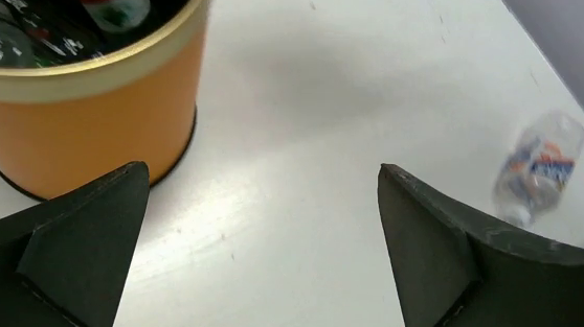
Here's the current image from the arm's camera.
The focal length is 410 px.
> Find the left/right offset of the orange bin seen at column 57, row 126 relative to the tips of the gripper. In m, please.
0.131 m left
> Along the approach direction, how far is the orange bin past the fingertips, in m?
Approximately 0.077 m
